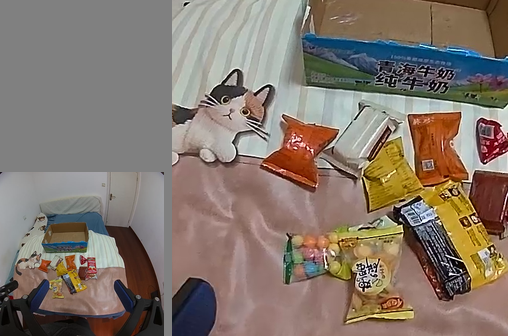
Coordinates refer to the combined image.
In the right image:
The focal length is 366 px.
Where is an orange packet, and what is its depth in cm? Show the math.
Position in the image: (299, 151)
Endpoints: (287, 179), (309, 123)
Size in the image = sqrt((309 - 287)**2 + (179 - 123)**2) = 60 px
Physical size ~ 8.4 cm
Distance from the camera = focal length * physical size / size in the image = 366 * 8.4 / 60 = 51.2 cm
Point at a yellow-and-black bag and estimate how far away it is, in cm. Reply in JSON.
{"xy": [460, 239], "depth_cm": 48.8}
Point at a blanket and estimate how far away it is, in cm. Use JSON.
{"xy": [244, 221], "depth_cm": 50.0}
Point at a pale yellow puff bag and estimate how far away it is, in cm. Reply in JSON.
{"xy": [377, 280], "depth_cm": 45.3}
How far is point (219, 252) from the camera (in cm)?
47.7
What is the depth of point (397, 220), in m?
0.52
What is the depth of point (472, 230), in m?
0.50
